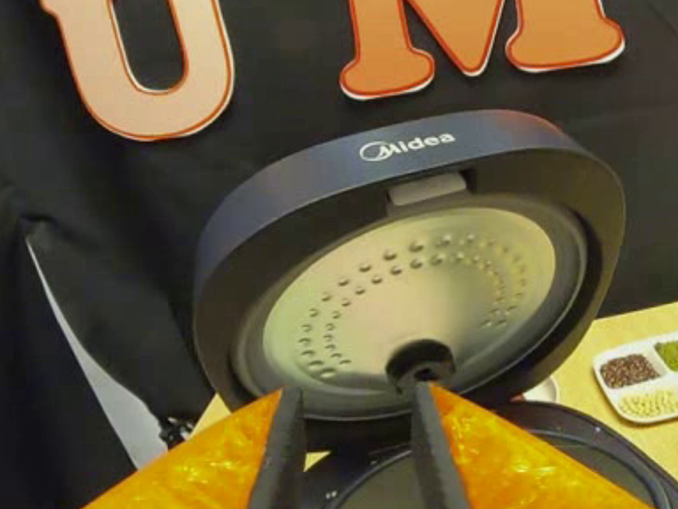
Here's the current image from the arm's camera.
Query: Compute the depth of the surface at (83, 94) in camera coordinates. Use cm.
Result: ~78.0 cm
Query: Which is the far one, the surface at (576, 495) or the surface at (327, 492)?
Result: The surface at (327, 492)
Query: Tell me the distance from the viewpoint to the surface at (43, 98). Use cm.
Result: ~83.9 cm
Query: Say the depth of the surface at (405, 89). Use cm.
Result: ~65.7 cm
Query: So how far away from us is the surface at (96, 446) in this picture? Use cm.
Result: ~114.5 cm
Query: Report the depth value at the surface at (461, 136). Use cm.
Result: ~20.3 cm
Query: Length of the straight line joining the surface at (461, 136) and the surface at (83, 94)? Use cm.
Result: ~76.2 cm
